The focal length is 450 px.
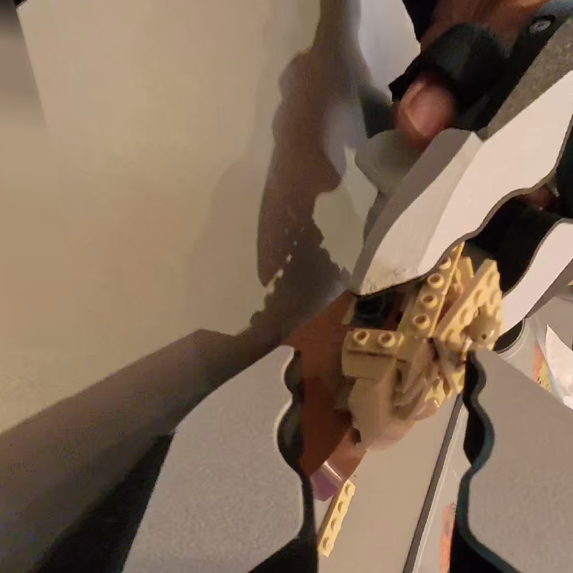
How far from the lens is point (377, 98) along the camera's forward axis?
0.25m

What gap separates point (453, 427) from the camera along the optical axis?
258 mm

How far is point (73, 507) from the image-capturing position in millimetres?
116

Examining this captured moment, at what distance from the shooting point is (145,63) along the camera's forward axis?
158mm

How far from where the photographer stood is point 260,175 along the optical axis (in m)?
0.18

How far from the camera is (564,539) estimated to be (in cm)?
5.6

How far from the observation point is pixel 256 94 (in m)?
0.19

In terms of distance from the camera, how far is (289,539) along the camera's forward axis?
0.07 m
